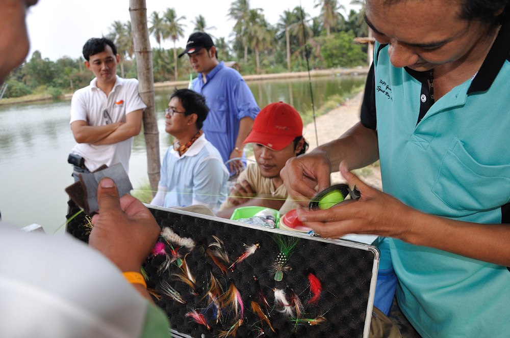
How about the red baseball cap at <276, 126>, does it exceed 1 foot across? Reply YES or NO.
NO

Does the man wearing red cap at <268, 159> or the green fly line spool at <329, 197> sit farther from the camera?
man wearing red cap

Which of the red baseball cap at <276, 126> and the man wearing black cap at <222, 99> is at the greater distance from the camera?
man wearing black cap

